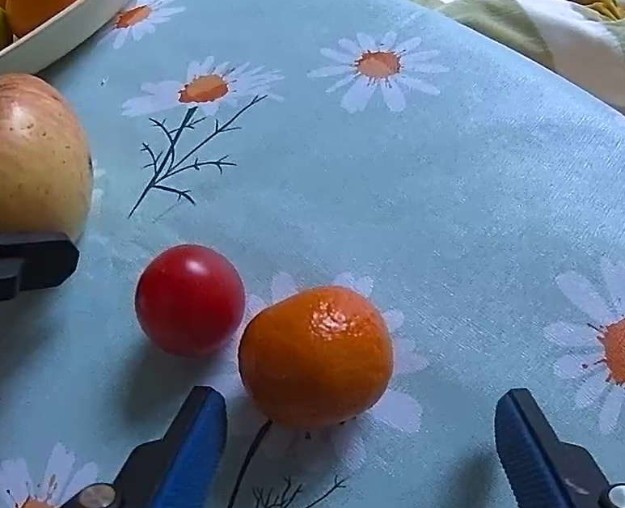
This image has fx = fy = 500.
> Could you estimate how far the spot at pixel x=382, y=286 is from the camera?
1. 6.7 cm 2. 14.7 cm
2
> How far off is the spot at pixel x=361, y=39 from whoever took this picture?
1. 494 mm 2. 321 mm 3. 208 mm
3
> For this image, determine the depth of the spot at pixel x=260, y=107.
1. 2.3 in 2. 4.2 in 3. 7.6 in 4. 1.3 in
3
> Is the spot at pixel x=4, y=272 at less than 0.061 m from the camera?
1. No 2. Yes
1
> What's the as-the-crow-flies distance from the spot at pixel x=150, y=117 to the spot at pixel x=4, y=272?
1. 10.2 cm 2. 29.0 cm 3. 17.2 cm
1
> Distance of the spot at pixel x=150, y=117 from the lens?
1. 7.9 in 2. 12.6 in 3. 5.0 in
1
